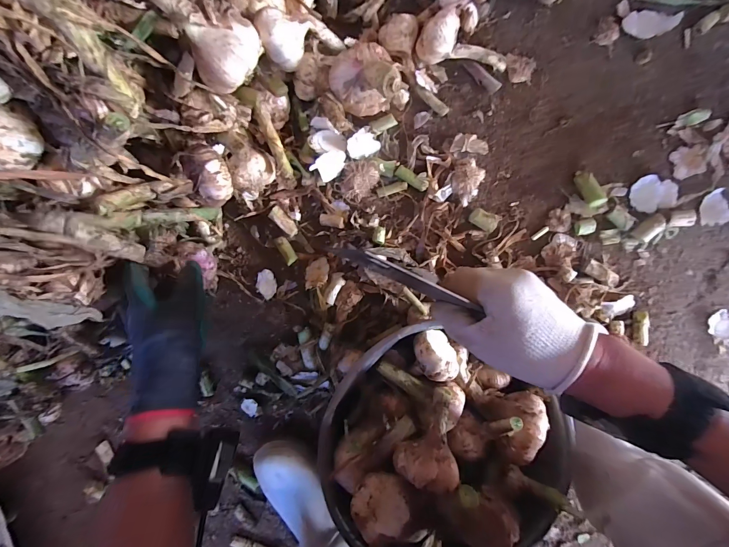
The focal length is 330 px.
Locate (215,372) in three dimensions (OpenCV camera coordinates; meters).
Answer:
(-0.221, 0.148, 0.486)

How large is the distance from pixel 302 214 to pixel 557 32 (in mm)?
379

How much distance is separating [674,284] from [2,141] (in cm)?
71.1

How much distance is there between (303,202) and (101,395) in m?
0.46

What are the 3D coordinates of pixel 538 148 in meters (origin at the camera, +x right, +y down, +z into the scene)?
(0.219, -0.157, 0.410)

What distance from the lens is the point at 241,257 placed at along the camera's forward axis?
0.46m

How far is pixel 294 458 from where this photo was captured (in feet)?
1.54

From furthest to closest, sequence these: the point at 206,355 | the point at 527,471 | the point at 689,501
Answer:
the point at 206,355, the point at 527,471, the point at 689,501

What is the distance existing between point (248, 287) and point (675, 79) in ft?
1.95

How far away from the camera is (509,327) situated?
23.0 centimetres

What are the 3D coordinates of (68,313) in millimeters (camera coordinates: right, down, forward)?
(-268, 36, 295)

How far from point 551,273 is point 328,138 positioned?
0.33m

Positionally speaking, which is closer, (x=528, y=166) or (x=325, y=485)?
(x=325, y=485)

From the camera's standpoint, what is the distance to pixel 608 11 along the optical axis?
38.0 centimetres

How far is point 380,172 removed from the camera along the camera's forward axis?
0.41m

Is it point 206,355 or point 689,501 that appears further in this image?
point 206,355

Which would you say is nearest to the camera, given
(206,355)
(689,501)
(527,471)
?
(689,501)

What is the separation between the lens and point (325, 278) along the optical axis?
42.8 cm

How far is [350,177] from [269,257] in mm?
155

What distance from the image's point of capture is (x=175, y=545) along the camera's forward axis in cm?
25.3

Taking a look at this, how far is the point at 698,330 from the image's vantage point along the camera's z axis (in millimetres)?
435

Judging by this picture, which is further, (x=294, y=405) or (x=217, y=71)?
(x=294, y=405)

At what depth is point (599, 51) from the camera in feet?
1.27
